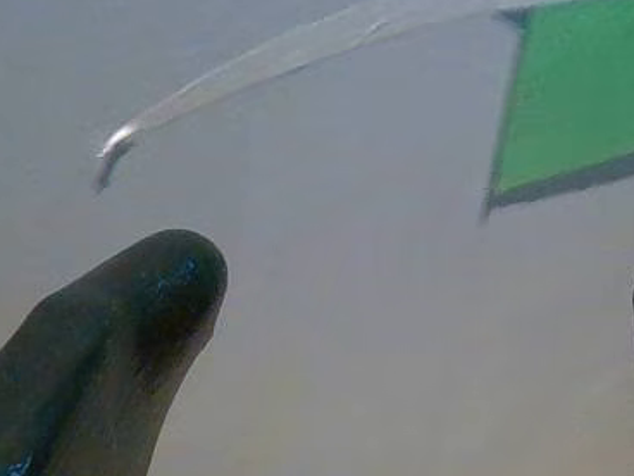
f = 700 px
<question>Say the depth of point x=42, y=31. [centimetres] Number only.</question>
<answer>20.1</answer>
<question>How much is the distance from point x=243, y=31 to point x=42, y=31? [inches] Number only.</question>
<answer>2.5</answer>
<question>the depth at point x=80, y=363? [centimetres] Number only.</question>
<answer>6.8</answer>
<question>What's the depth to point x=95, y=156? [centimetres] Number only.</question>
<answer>23.1</answer>
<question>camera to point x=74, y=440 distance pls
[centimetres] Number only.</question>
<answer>6.5</answer>
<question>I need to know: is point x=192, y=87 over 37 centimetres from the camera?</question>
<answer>No.</answer>
